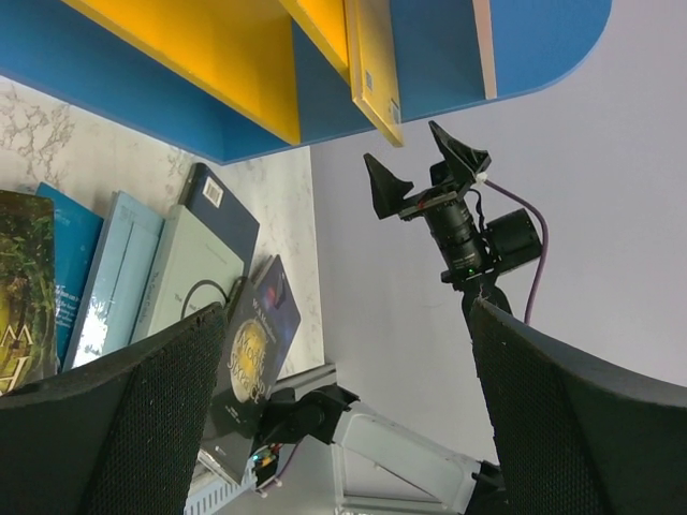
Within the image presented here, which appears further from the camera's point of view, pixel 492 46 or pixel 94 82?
pixel 94 82

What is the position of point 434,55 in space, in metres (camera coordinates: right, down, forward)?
(0.106, -0.257, 0.527)

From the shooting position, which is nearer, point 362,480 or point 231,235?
point 231,235

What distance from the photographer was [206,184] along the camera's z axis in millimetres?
578

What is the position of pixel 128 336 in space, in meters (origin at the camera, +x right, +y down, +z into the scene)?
(-0.214, 0.075, 0.405)

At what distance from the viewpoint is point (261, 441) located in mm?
593

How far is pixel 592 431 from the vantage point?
72mm

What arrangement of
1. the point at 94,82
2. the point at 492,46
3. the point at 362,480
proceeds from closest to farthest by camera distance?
the point at 492,46 → the point at 94,82 → the point at 362,480

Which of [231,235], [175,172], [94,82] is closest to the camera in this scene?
[94,82]

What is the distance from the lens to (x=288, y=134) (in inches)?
22.07

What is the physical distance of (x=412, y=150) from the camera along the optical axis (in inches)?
35.78

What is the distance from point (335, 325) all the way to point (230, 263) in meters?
0.436

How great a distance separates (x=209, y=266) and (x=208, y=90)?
203 mm

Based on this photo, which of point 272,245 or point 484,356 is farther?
point 272,245

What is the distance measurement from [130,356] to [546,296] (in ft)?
2.718

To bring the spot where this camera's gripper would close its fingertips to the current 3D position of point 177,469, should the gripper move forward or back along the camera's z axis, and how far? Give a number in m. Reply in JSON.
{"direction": "back", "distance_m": 0.042}

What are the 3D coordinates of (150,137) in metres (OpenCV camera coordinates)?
(-0.247, -0.151, 0.521)

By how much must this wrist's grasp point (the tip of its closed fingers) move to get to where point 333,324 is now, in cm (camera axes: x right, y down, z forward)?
(-3.5, 12.9, 80.3)

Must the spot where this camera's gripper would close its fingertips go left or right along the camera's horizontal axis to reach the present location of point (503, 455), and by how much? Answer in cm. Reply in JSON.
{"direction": "right", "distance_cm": 4.4}

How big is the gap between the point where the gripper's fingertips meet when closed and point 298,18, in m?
0.273

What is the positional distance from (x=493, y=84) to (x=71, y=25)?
0.448 m

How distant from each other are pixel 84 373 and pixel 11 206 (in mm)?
326

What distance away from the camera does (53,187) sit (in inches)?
15.67

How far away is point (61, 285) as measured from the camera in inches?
14.48

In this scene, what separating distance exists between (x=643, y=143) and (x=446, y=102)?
48.5 cm

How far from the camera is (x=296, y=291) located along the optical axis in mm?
832

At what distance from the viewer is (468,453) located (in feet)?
2.738
